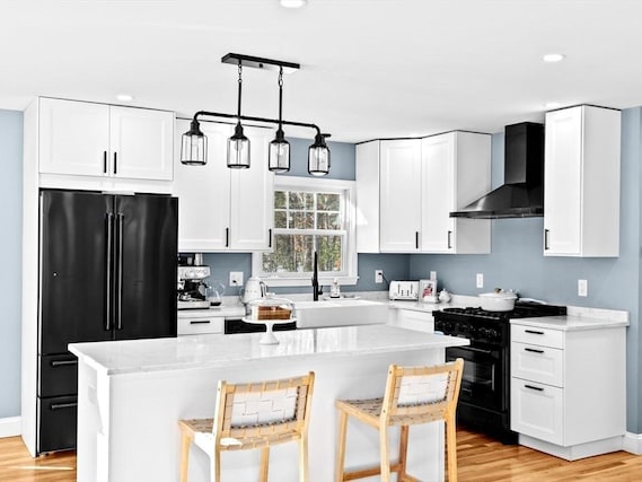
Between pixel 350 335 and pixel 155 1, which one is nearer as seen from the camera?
pixel 155 1

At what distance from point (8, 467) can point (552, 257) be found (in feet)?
13.7

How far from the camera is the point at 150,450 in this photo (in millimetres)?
3052

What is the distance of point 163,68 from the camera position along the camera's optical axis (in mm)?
3831

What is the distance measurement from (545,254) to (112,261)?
311 centimetres

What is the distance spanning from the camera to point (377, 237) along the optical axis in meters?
6.23

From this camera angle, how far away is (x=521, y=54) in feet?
11.4

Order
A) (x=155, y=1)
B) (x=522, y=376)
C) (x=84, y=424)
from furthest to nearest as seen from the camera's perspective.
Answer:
(x=522, y=376) > (x=84, y=424) > (x=155, y=1)

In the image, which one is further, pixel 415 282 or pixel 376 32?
pixel 415 282

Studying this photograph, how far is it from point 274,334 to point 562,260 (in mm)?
2670

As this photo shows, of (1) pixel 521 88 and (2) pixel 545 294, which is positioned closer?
(1) pixel 521 88

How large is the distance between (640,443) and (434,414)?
7.52 feet

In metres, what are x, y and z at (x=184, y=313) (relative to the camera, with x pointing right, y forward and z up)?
(-1.02, 5.08, -0.54)

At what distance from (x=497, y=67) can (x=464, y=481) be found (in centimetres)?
246

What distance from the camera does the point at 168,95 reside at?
4.50 metres

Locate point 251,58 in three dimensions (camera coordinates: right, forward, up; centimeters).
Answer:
(-37, 356, 96)

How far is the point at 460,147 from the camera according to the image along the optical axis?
574 cm

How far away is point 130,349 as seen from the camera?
10.8 ft

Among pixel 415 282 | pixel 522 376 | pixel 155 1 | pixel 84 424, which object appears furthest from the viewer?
pixel 415 282

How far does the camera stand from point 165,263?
483cm

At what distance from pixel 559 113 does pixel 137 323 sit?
3.34m

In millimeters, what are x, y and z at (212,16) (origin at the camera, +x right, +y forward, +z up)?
(-472, 2955, 978)

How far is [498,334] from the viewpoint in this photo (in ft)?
16.2
